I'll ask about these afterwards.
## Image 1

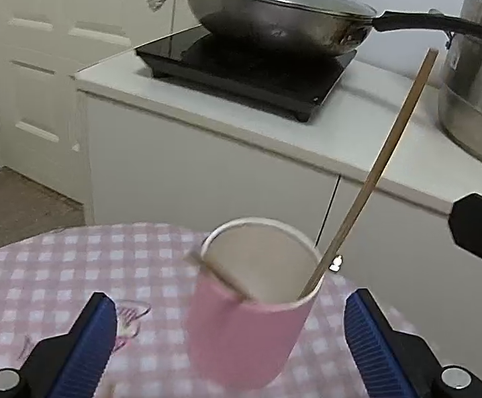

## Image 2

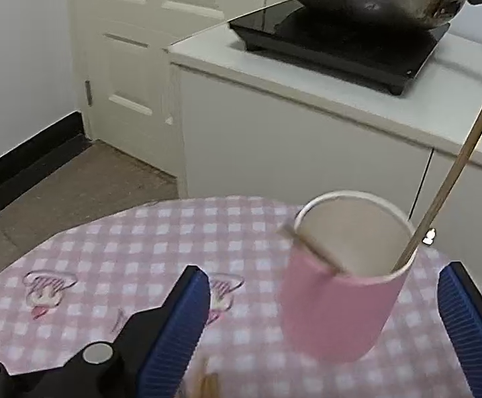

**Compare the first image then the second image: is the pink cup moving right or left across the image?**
right

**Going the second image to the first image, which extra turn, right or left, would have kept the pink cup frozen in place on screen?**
left

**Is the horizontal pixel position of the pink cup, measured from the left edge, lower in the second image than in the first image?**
no

